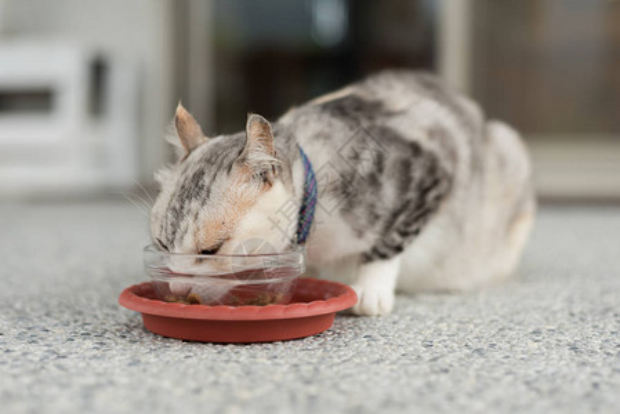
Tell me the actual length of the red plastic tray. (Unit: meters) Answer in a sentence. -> The physical length of the red plastic tray comes to roughly 0.178 meters.
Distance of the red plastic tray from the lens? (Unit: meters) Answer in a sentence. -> From the look of it, the red plastic tray is 0.769 meters from the camera.
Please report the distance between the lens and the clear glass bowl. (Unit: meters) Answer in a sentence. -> The distance from the camera to the clear glass bowl is 0.806 meters.
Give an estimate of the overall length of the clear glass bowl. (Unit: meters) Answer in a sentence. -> The estimate for the length of the clear glass bowl is 0.120 meters.
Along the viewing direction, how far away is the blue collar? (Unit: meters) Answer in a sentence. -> Seen from the camera, the blue collar lies at a depth of 0.853 meters.
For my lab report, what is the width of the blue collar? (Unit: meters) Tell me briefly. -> In reality, the blue collar is 0.011 meters wide.
